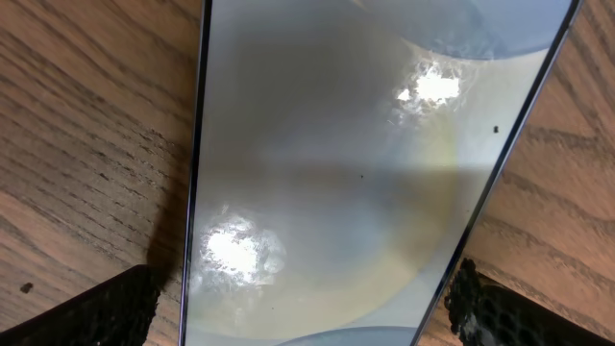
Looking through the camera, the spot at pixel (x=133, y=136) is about 0.083 meters away.
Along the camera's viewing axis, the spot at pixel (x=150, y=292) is 0.093 meters out.
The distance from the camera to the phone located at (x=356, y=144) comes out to 0.083 meters.
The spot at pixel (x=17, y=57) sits 0.075 meters from the camera.
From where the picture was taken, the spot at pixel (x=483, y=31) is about 0.073 meters away.
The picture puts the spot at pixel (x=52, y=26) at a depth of 0.072 meters.
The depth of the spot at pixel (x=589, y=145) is 0.087 meters.
